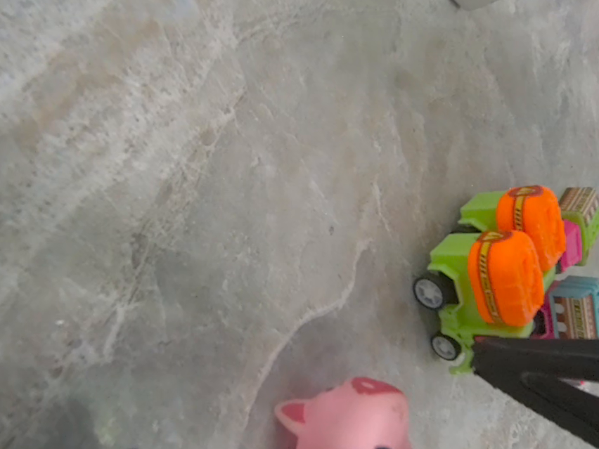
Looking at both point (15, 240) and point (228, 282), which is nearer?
point (15, 240)

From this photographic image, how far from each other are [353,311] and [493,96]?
139mm

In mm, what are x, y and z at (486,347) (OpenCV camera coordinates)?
(53, 33, 144)

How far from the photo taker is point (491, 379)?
0.151 meters

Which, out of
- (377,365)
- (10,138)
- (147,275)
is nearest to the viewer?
(10,138)

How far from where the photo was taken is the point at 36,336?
0.095 m

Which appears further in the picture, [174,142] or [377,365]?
[377,365]

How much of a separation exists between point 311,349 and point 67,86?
98 millimetres

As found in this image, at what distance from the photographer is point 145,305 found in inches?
4.40

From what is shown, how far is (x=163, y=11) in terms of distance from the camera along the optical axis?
0.383 ft

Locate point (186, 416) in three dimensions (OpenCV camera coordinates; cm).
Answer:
(-2.9, 4.5, 11.9)

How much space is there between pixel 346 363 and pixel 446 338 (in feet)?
0.164

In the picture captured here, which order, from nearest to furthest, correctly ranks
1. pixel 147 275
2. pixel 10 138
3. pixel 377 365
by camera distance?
pixel 10 138
pixel 147 275
pixel 377 365

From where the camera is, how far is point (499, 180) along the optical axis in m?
0.241

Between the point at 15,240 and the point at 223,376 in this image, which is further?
the point at 223,376

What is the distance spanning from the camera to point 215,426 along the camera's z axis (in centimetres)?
12.5

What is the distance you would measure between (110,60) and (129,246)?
42 millimetres

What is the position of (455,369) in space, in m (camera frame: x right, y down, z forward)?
(0.061, 0.054, 0.199)

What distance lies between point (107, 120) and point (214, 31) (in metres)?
0.041

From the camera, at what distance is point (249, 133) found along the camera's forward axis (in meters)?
0.135

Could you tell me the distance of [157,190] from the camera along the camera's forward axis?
115 mm

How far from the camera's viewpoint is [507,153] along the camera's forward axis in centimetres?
24.8
